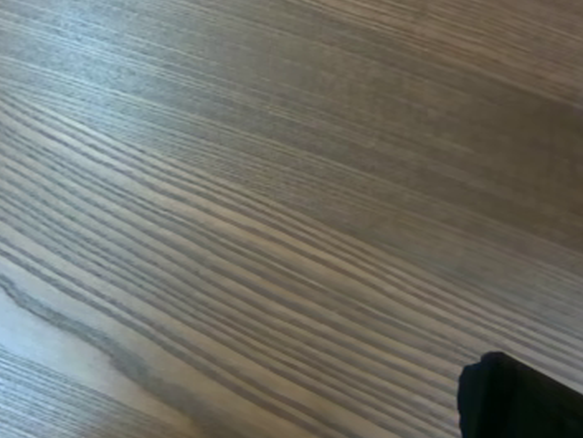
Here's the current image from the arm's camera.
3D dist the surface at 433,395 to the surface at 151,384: 167mm
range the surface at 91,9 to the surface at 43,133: 86mm
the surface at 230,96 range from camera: 327mm
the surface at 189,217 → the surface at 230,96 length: 79mm
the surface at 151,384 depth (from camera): 324mm
